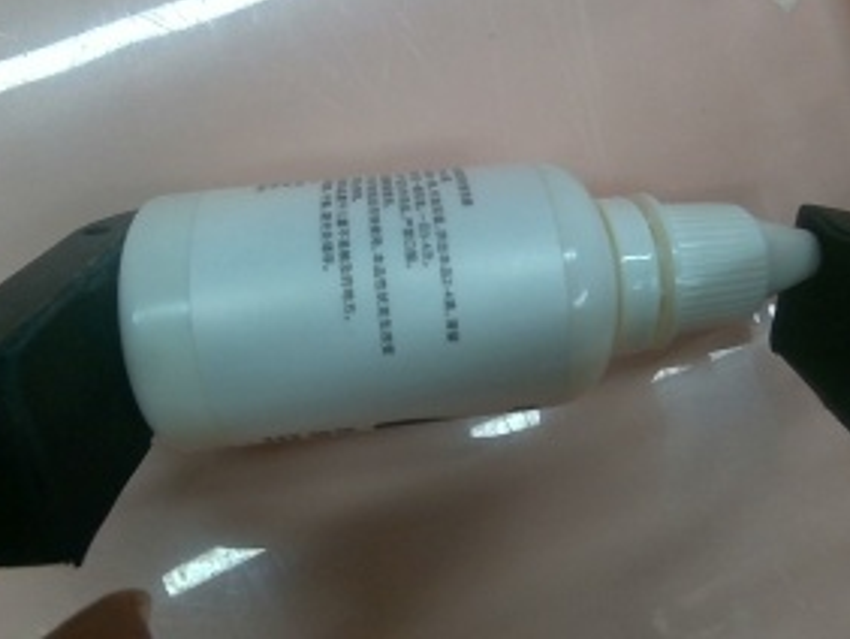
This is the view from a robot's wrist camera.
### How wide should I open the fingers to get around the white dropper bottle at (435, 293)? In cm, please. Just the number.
2.7

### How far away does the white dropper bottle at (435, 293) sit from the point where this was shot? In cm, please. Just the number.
7.2

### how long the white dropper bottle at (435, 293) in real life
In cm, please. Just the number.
7.9

